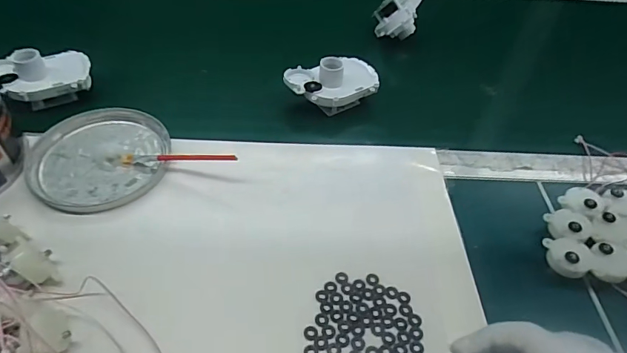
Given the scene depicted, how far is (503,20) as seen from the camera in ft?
2.632

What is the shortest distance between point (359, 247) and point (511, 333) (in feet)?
0.476

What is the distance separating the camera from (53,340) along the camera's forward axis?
28.1 centimetres

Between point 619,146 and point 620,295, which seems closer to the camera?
point 620,295

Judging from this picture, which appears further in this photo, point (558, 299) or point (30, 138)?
point (30, 138)

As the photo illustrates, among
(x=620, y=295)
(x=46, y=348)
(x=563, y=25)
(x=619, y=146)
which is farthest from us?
(x=619, y=146)

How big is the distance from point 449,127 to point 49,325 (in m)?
0.900

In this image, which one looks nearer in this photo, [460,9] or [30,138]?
[30,138]

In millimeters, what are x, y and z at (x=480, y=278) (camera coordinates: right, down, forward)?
(140, 86, 354)

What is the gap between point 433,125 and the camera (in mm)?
1006

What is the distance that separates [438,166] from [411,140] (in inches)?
24.33

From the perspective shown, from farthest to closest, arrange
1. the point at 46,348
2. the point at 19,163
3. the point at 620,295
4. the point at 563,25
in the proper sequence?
the point at 563,25
the point at 19,163
the point at 620,295
the point at 46,348

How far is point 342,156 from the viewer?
439 mm

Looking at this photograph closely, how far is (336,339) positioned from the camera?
0.313 metres

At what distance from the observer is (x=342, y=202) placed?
0.401m

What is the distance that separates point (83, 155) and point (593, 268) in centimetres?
47.2

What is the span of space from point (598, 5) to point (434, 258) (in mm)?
677

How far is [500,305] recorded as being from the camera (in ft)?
1.112

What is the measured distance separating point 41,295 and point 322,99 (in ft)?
1.025

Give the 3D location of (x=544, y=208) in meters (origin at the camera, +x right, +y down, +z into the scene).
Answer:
(0.223, 0.031, 0.407)

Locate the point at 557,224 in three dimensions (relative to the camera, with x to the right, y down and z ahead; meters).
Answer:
(0.213, 0.042, 0.367)

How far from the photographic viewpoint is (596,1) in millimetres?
734

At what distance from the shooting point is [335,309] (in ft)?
1.077
